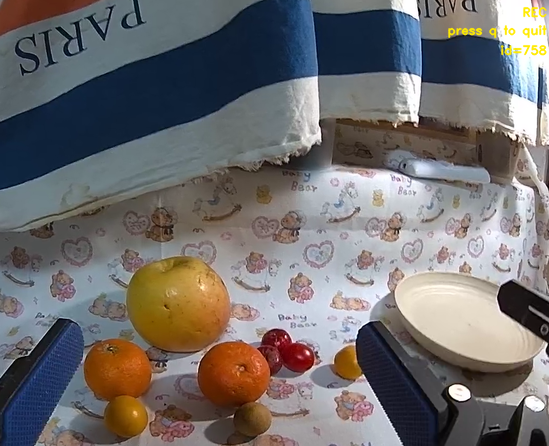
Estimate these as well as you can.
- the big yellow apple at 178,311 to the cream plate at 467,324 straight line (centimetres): 30
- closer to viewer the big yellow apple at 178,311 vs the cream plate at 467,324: big yellow apple
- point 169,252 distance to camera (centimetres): 32
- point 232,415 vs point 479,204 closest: point 232,415
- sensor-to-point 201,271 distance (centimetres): 26
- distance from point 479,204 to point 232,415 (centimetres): 41
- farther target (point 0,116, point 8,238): point 8,238
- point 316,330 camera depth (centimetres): 31
